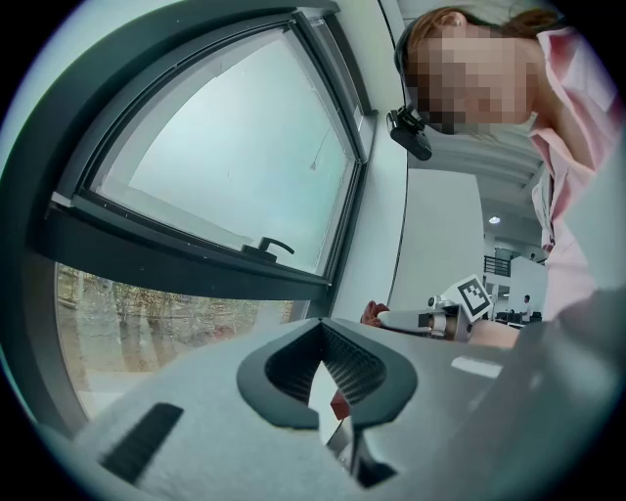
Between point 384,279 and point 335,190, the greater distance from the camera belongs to point 335,190.
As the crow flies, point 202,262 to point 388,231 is 77 centimeters.
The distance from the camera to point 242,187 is 34 centimeters.
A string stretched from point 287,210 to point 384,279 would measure 54 centimeters.
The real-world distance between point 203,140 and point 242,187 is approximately 14 centimeters.
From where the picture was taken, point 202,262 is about 23 centimeters away.
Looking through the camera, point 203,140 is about 23 centimeters away.
